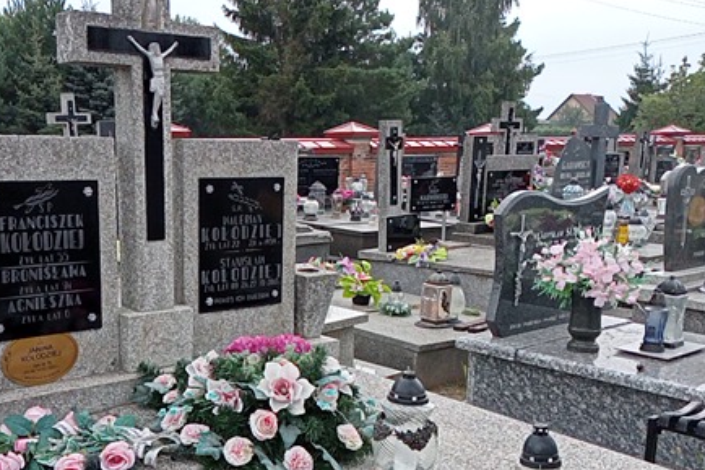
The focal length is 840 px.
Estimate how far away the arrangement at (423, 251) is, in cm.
575.6
